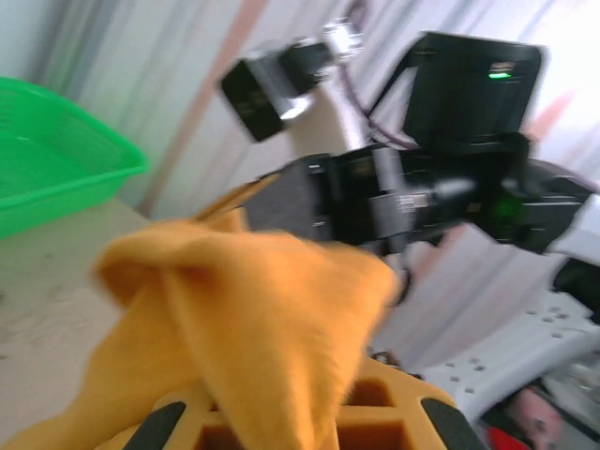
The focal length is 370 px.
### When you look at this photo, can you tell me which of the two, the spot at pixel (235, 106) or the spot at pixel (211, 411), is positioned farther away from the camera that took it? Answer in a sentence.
That's the spot at pixel (235, 106).

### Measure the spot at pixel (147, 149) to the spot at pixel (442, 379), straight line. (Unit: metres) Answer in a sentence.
It comes to 0.640 m.

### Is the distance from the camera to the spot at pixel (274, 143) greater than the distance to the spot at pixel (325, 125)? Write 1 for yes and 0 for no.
1

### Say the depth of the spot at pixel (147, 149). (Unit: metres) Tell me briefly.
Somewhere near 0.720 m.

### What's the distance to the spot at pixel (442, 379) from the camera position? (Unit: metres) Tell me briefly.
Roughly 0.414 m from the viewpoint.

